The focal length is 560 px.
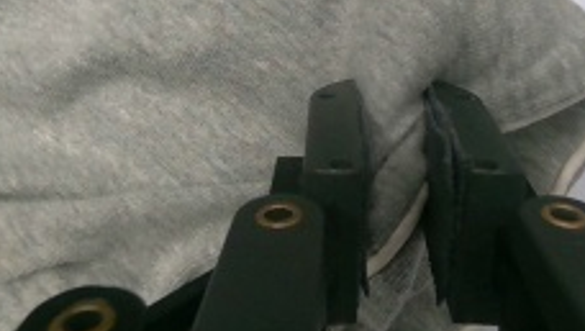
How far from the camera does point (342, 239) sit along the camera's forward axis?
0.079 meters

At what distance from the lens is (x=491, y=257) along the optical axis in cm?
7.8

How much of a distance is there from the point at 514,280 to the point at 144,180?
79 mm

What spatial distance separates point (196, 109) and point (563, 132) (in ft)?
0.290

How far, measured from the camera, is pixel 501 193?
7.5 cm

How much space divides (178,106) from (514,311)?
8.2cm

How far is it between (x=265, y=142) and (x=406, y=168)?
29mm

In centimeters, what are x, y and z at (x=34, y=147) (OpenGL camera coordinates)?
(-5.9, 0.5, -13.5)

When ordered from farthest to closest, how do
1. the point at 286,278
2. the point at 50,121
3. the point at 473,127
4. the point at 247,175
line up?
the point at 50,121 → the point at 247,175 → the point at 473,127 → the point at 286,278

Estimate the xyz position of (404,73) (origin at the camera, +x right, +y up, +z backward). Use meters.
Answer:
(0.022, 0.018, -0.109)

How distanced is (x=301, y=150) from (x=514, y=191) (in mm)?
44

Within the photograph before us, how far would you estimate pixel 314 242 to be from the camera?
6.8cm

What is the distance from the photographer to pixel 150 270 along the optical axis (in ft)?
0.370

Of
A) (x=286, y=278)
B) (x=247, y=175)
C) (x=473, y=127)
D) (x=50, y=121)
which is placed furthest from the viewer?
(x=50, y=121)

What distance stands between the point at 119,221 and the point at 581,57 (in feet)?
0.338

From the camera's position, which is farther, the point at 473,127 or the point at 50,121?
the point at 50,121

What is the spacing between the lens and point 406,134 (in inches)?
4.11

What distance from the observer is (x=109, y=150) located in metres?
0.128

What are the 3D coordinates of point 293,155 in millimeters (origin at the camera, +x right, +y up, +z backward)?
(1, 2, -108)

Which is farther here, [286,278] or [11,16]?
[11,16]

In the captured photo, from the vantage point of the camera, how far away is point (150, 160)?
0.405 feet

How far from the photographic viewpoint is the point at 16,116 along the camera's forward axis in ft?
0.459
